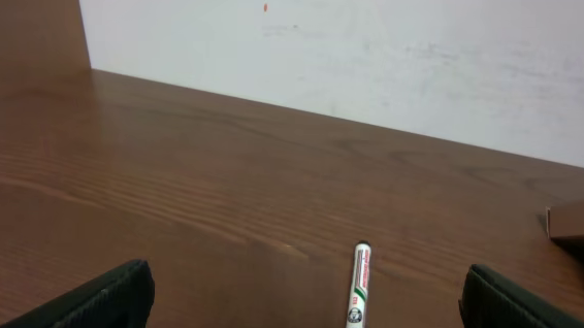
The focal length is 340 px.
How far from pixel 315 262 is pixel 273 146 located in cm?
23.4

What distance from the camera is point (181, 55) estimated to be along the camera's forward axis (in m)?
0.671

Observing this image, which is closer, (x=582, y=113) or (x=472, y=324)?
(x=472, y=324)

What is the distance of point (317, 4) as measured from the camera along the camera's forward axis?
54.8 centimetres

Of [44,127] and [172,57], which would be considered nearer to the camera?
[44,127]

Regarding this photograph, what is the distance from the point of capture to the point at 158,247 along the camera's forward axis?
32.5cm

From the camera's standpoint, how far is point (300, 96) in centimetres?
63.7

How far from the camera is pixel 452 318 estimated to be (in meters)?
0.282

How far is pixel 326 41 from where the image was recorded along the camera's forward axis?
573mm

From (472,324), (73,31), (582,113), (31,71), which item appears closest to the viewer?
(472,324)

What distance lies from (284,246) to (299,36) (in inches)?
15.37

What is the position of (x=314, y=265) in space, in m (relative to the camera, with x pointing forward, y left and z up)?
(0.321, -0.022, -0.097)

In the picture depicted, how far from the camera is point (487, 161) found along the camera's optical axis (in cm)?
53.7

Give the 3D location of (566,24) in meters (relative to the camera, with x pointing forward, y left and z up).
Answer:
(0.460, -0.397, 0.202)

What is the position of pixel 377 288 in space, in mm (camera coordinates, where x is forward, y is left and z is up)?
(304, -78, -114)

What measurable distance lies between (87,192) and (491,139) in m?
0.615

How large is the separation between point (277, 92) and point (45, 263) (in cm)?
45.4

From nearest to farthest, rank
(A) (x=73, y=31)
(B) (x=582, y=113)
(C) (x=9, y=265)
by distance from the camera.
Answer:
1. (C) (x=9, y=265)
2. (B) (x=582, y=113)
3. (A) (x=73, y=31)

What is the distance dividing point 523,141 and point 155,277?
594mm

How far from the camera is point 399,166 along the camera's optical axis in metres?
0.499

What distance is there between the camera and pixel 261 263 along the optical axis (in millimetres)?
318

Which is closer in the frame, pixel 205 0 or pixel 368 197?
pixel 368 197

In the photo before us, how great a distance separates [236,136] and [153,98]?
0.719ft
